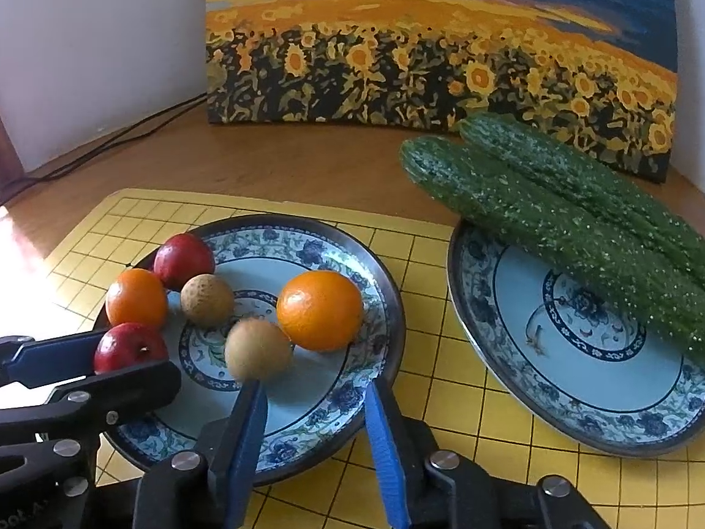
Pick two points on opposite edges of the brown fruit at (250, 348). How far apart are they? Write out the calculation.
Real span ~ 2.6 cm
Edges: (224, 351), (291, 345)
Apparent span = sqrt((291 - 224)**2 + (351 - 345)**2) = 67 px
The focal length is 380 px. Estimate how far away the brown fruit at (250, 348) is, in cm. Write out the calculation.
Distance = focal length * real span / apparent span = 380 * 2.6 / 67 = 14.7 cm
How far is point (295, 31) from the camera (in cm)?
29.9
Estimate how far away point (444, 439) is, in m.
0.133
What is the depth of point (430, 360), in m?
0.158
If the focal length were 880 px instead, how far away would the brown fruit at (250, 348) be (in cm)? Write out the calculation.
Distance = focal length * real span / apparent span = 880 * 2.6 / 67 = 34.1 cm
